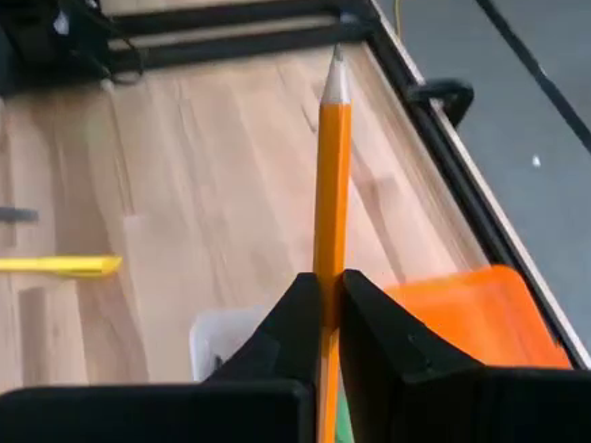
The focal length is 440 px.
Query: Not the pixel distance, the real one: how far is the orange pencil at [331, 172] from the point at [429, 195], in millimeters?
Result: Roughly 365 millimeters.
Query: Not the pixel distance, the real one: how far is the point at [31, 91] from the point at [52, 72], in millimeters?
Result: Roughly 28 millimeters.
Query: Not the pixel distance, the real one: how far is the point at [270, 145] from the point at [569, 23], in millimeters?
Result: Roughly 2298 millimeters.
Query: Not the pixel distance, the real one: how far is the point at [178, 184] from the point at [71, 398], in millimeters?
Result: Roughly 388 millimeters.
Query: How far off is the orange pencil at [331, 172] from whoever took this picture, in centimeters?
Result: Roughly 10.1 centimeters.
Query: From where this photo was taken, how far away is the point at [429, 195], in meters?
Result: Roughly 0.444 meters.
